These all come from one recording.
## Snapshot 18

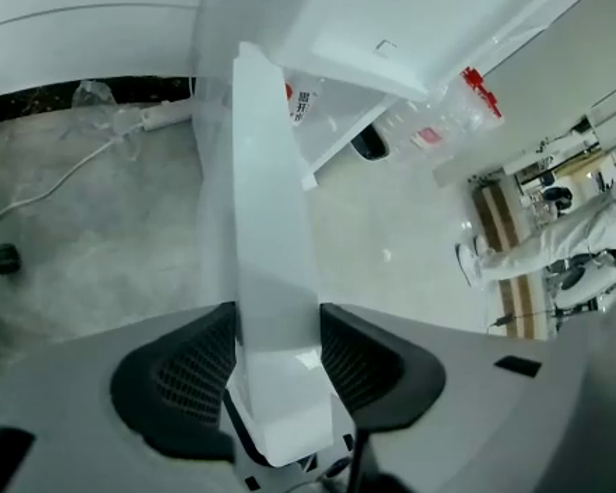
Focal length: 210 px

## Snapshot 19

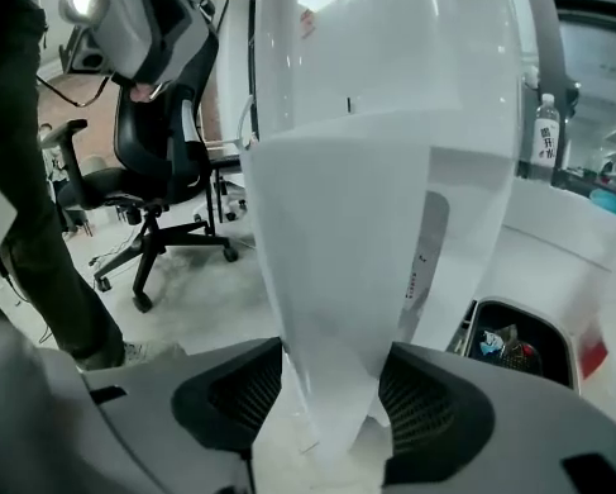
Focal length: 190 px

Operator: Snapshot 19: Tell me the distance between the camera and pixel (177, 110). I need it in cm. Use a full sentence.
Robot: Looking through the camera, pixel (177, 110) is about 50.2 cm away.
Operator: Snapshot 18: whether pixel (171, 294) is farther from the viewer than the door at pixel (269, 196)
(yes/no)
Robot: yes
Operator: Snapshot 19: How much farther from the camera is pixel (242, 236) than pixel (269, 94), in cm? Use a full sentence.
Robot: The offset in depth of pixel (242, 236) relative to pixel (269, 94) is 85.5 cm.
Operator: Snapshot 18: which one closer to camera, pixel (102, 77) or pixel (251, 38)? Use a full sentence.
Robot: Checking pixel (102, 77) against pixel (251, 38), the one with less depth is pixel (251, 38).
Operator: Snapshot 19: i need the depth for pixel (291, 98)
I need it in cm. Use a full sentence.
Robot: Pixel (291, 98) lies at roughly 21.2 cm from the camera.
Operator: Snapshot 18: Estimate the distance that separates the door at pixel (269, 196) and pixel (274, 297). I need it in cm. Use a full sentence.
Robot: The segment joining the door at pixel (269, 196) and pixel (274, 297) has a length of 5.8 cm.
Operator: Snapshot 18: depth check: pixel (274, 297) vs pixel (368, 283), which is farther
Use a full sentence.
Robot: Out of pixel (274, 297) and pixel (368, 283), the one further from the camera is pixel (368, 283).
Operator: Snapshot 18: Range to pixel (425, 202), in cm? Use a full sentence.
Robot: Measured from the camera, pixel (425, 202) is 100.8 cm away.
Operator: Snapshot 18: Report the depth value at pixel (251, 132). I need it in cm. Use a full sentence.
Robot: Relative to the camera, pixel (251, 132) sits at a depth of 11.8 cm.
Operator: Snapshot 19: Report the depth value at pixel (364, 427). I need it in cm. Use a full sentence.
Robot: The z-distance from the camera to pixel (364, 427) is 24.3 cm.
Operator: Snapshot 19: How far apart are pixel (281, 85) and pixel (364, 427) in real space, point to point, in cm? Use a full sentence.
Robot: The straight-line distance between pixel (281, 85) and pixel (364, 427) is 53.9 cm.
